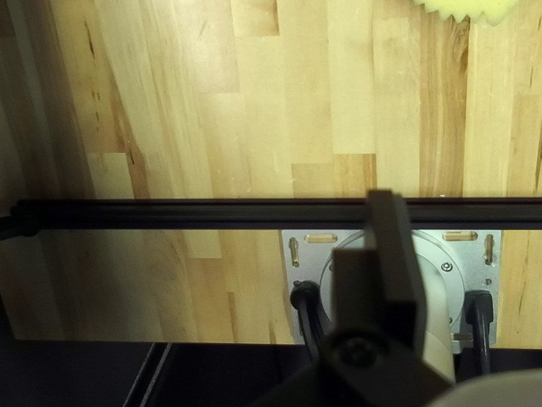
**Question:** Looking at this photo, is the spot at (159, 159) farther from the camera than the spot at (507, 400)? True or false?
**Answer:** true

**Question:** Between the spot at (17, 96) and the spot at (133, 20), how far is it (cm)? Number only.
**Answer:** 12.5

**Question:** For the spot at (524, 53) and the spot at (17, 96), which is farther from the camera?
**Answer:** spot at (17, 96)

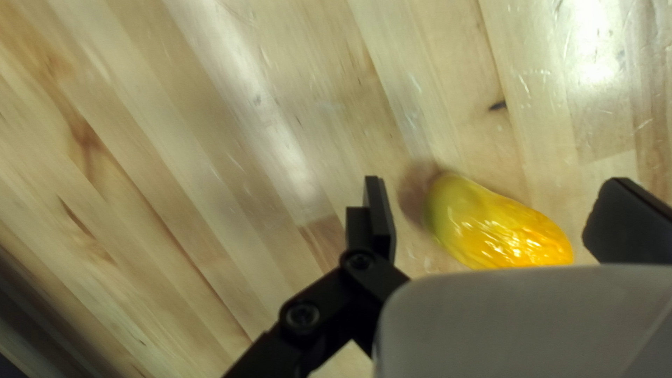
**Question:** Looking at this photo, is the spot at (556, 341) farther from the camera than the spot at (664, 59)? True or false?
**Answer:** false

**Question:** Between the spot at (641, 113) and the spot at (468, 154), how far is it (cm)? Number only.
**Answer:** 10.9

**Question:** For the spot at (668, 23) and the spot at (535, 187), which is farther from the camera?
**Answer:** spot at (535, 187)

